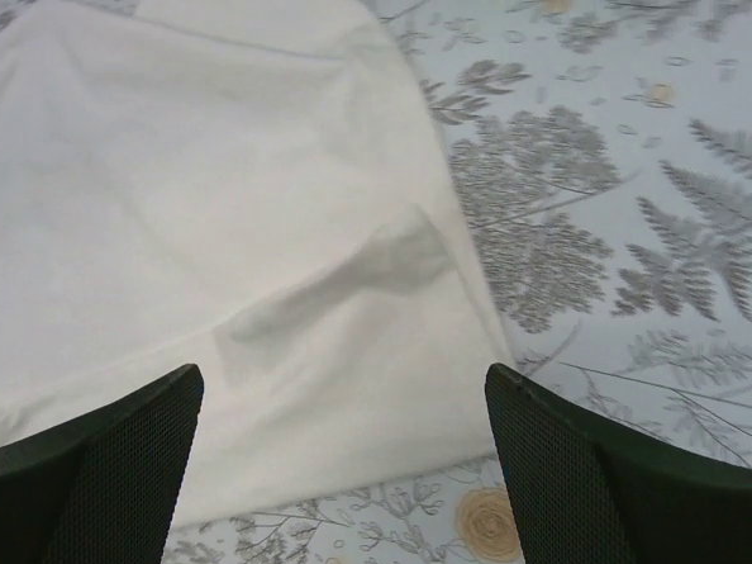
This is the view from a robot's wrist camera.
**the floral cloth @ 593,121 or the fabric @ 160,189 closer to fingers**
floral cloth

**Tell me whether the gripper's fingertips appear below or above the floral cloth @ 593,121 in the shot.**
below

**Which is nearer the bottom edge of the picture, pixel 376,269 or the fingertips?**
the fingertips

